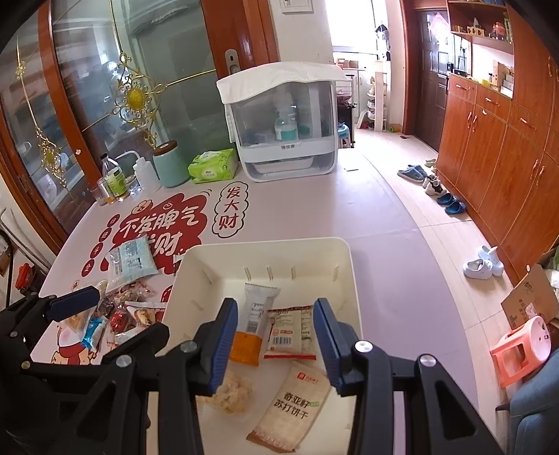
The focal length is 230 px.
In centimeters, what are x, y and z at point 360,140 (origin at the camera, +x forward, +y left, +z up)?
(243.4, -96.5, 105.7)

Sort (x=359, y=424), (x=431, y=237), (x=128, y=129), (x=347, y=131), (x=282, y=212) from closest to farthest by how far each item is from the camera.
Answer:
(x=359, y=424), (x=282, y=212), (x=128, y=129), (x=431, y=237), (x=347, y=131)

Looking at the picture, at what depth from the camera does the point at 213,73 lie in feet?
1.761

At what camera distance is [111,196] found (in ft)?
2.209

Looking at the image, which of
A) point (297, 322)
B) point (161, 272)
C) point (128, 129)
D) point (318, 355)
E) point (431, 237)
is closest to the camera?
point (318, 355)

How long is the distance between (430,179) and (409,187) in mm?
235

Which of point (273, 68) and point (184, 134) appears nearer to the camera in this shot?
point (273, 68)

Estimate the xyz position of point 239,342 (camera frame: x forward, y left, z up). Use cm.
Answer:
(26.9, 5.4, -15.4)

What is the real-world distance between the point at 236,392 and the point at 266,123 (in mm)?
521

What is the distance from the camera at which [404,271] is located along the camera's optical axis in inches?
13.20

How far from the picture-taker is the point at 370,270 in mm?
350

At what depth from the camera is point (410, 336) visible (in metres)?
0.255

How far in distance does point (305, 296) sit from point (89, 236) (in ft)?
2.398

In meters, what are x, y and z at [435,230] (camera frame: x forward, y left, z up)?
(1.283, -1.080, 0.000)

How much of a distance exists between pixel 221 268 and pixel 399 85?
10.479 ft

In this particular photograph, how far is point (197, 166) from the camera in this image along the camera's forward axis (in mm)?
604

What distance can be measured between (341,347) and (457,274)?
4.692 feet

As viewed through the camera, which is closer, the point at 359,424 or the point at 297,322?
the point at 359,424

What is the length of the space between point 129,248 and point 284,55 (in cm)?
64.1

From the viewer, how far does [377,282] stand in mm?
330

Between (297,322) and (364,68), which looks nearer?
(297,322)

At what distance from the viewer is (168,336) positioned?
11.7 centimetres

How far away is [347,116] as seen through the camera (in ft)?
6.486
